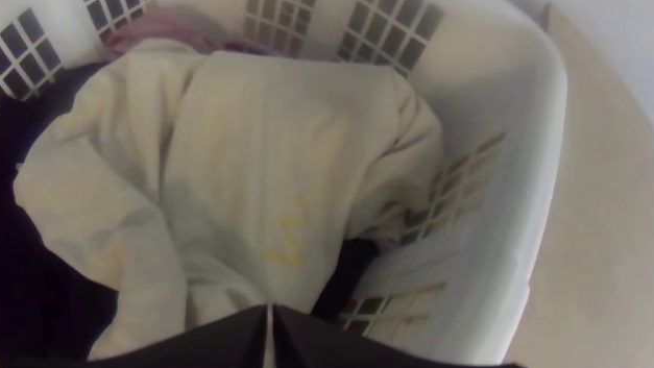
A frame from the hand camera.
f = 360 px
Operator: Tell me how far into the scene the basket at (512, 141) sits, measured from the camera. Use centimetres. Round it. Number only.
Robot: 21
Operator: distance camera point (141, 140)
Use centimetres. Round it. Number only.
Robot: 25
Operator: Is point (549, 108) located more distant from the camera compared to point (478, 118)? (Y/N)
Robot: N
